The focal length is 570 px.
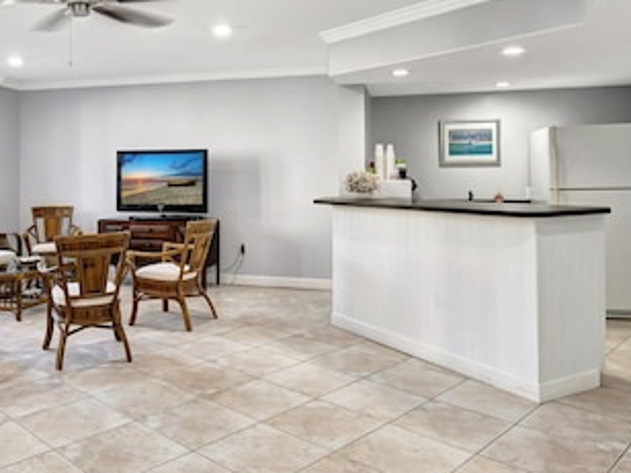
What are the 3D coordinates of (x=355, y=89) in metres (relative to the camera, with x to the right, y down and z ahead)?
(0.40, -1.64, 6.31)

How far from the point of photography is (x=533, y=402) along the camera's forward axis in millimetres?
3651

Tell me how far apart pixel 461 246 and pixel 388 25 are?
6.60 ft

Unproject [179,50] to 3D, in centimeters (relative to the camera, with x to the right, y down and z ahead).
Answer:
(-140, -191, 556)

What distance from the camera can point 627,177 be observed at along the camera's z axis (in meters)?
5.65

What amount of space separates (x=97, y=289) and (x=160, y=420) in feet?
4.60

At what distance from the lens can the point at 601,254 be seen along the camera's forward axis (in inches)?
156

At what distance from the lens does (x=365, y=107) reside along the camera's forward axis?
20.9 feet

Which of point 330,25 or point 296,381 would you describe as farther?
point 330,25

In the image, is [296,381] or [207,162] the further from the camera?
[207,162]

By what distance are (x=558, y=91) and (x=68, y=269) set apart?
18.0 feet

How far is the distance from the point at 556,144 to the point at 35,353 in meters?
4.97

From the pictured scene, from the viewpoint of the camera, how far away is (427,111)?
23.2ft

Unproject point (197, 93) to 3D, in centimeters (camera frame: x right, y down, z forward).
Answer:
(-151, -183, 699)

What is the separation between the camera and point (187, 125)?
7038 millimetres

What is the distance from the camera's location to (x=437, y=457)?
9.45ft

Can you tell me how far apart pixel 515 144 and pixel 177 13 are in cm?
428

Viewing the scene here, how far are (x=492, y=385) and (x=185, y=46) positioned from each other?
3.96 meters

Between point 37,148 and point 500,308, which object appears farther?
point 37,148

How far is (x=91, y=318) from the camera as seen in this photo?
4138 millimetres

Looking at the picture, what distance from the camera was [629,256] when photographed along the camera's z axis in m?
5.72

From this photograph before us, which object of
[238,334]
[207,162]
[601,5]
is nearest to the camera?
[601,5]

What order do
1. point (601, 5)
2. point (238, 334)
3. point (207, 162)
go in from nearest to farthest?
1. point (601, 5)
2. point (238, 334)
3. point (207, 162)
